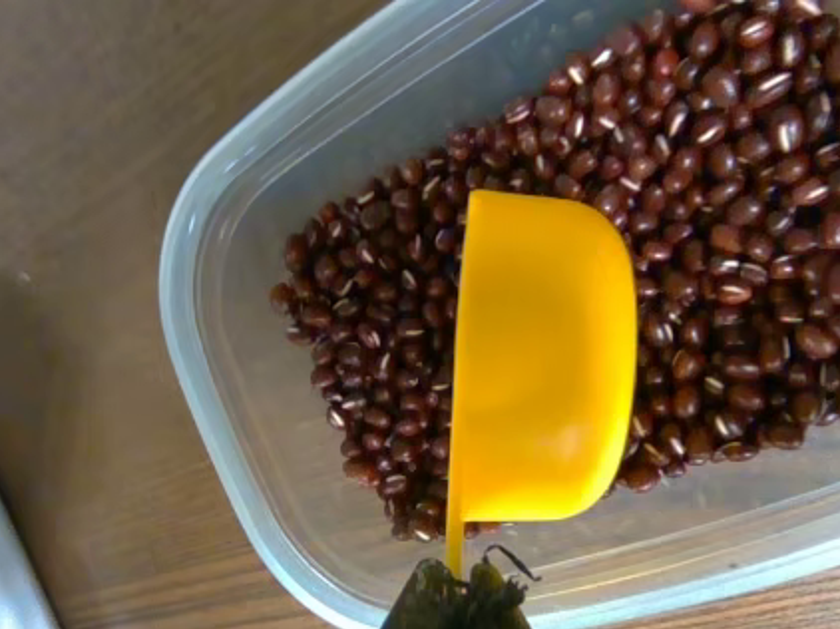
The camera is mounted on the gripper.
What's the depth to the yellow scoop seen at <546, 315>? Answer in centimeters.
About 10.4cm
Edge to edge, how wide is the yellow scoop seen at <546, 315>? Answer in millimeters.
About 30mm
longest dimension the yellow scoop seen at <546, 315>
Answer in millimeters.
About 56mm
